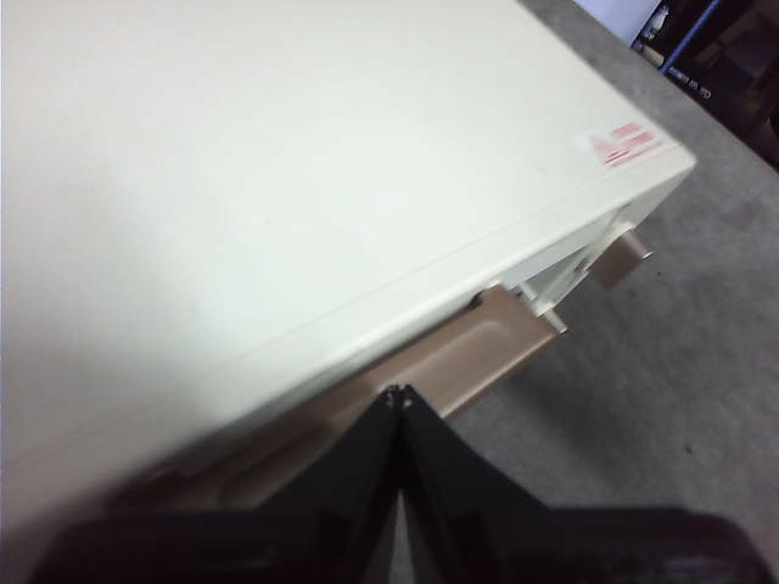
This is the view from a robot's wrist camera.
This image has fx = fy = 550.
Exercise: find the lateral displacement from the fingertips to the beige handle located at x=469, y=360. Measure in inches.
right: 0.8 inches
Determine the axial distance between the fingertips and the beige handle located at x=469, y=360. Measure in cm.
4.3 centimetres
